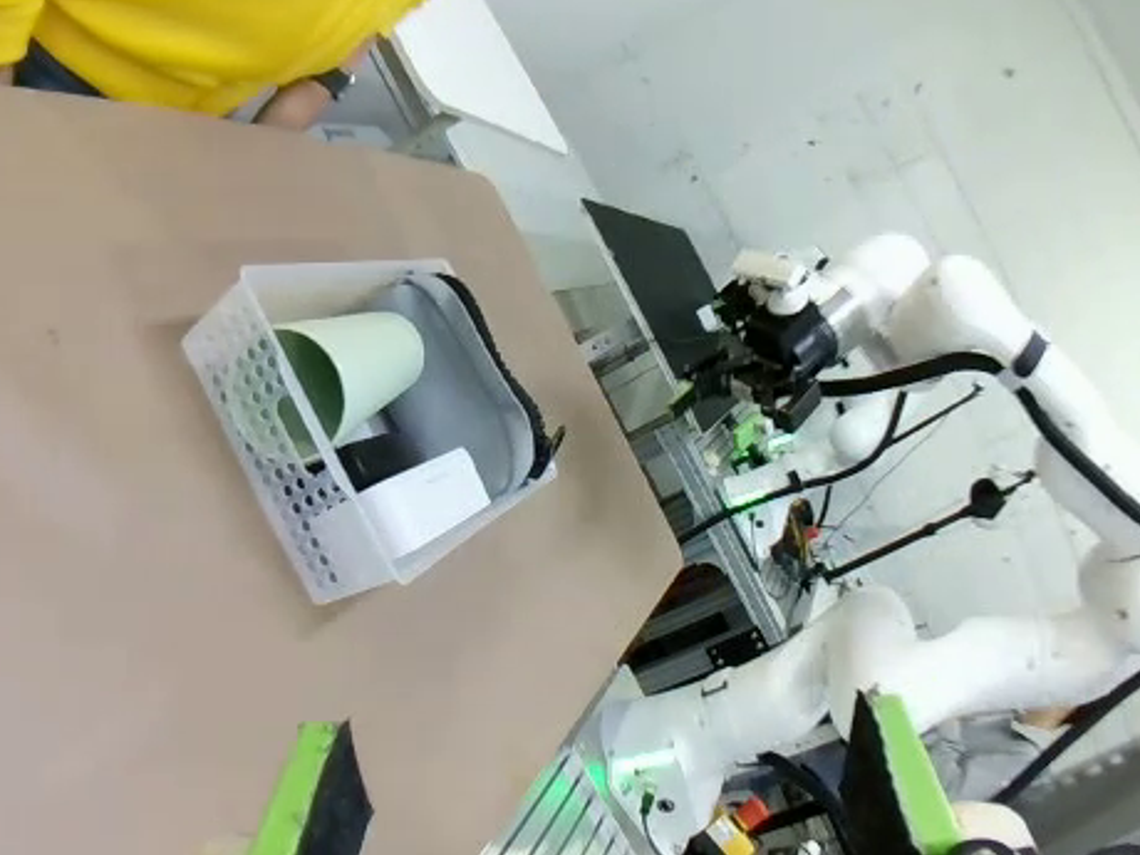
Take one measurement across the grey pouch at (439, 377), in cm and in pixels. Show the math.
True size ≈ 18.3 cm
Edge pixels: (389, 289), (505, 491)
Size in the image = √((505 − 389)² + (491 − 289)²) = 233 px
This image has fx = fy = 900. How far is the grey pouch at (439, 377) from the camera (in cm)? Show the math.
Distance from the camera = focal length × true size ÷ size in the image = 900 × 18.3 ÷ 233 = 70.7 cm
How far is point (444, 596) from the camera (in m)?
0.68
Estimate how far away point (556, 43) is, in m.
2.74
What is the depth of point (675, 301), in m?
2.30
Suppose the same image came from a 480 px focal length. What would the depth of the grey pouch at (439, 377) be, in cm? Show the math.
Distance from the camera = focal length × true size ÷ size in the image = 480 × 18.3 ÷ 233 = 37.7 cm
